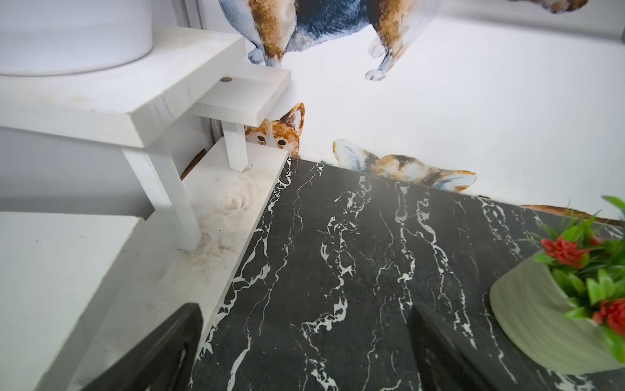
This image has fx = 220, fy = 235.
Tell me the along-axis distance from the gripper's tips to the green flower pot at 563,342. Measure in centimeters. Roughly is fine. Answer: 6
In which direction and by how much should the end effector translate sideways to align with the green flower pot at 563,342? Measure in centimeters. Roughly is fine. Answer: 24 to the right
